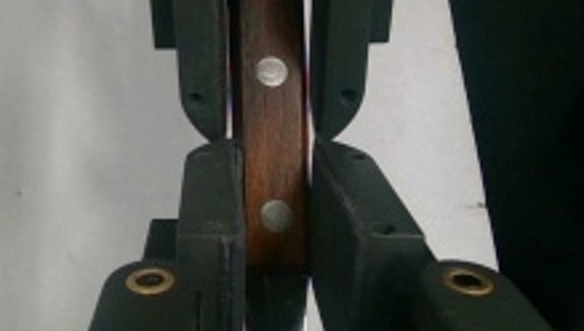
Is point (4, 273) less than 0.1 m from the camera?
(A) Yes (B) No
B
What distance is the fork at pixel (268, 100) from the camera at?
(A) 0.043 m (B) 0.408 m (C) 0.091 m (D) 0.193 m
C
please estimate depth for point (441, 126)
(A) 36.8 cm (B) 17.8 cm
B
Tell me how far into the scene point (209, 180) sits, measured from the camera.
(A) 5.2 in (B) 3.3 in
B
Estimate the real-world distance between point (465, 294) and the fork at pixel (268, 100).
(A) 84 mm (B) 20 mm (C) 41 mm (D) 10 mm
C
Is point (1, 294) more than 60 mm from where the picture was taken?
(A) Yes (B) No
A
